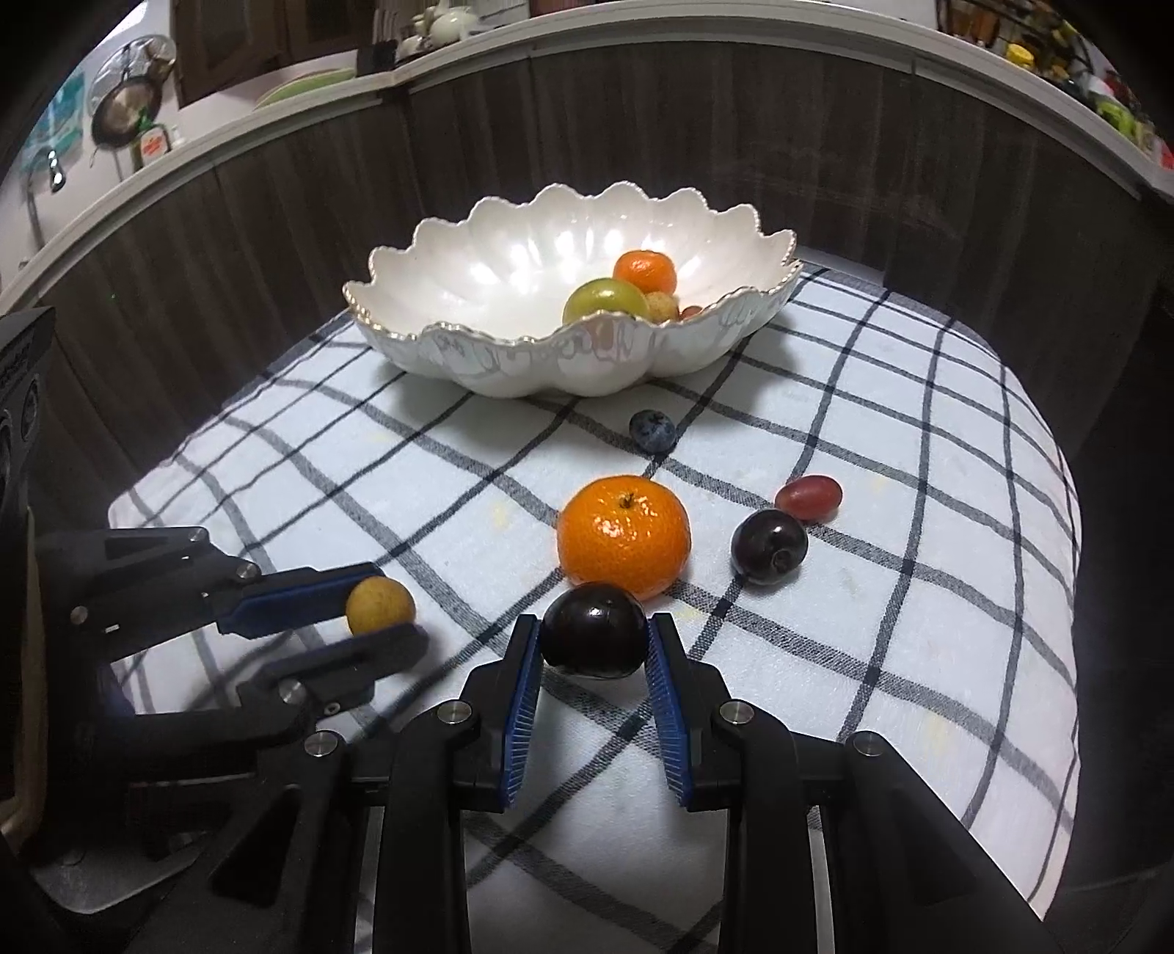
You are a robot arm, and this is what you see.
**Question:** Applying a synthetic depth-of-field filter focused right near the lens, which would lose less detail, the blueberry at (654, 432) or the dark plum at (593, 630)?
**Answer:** the dark plum

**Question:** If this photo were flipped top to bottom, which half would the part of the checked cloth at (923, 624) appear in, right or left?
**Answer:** right

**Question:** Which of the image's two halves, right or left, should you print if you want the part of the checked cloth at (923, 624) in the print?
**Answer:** right

